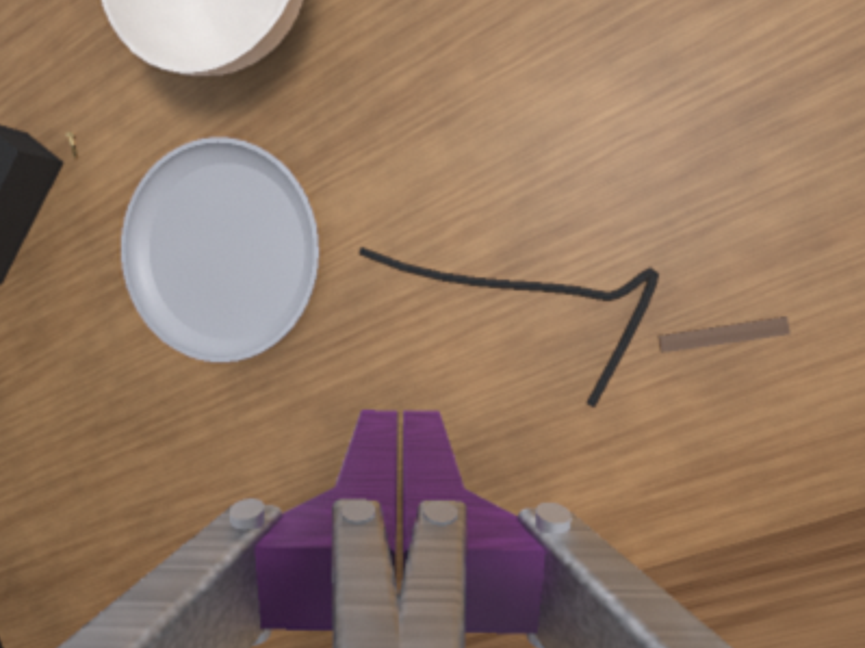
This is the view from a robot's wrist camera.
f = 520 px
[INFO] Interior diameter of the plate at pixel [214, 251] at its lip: 17.2 cm
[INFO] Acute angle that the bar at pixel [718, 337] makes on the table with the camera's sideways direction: 11°
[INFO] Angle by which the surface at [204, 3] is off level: 7°
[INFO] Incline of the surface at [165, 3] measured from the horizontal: 47°
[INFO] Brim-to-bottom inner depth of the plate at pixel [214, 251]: 1.3 cm
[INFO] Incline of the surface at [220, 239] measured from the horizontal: 0°
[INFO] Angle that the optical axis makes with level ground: 79°
